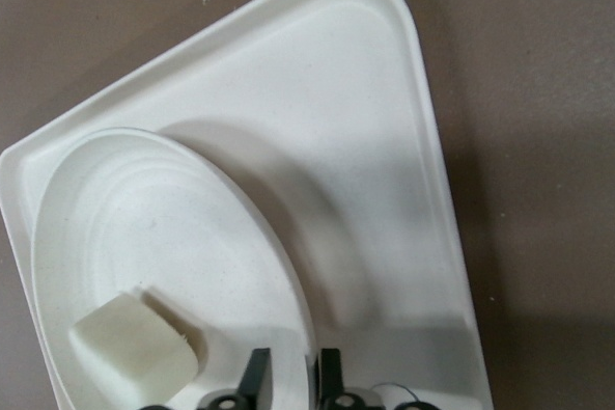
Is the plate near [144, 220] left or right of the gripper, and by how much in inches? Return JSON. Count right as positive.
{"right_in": -3.1}

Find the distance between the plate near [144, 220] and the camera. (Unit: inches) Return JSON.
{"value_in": 8.0}

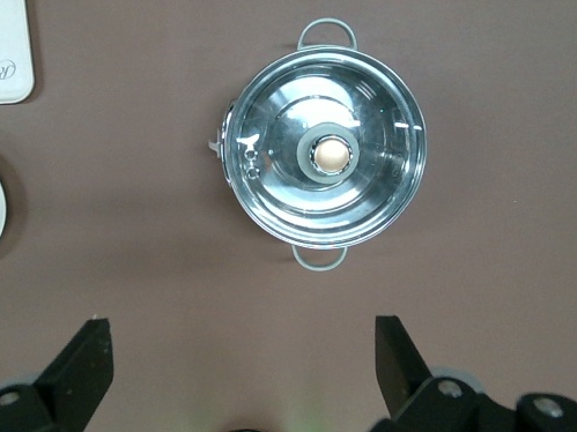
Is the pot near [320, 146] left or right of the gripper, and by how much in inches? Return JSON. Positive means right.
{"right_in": 2.5}

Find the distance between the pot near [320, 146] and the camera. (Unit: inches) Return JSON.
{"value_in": 18.8}

